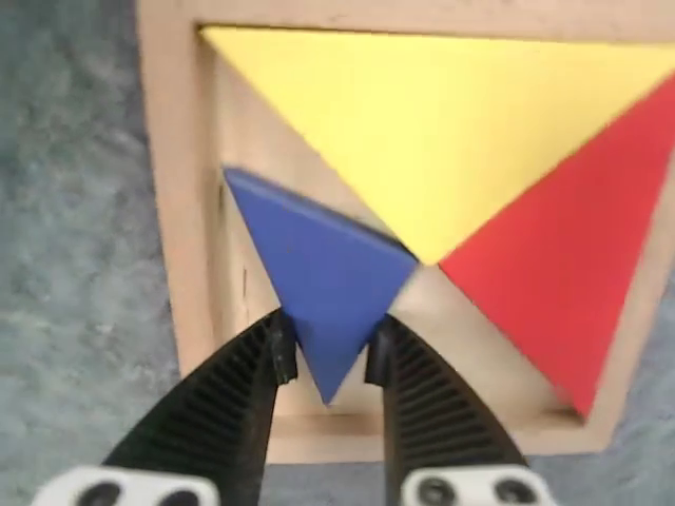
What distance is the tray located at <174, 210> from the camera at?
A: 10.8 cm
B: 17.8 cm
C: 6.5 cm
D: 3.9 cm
A
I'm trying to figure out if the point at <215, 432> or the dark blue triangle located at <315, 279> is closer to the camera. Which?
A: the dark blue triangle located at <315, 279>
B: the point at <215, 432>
B
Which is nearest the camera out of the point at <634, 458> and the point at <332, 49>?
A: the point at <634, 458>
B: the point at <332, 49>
B
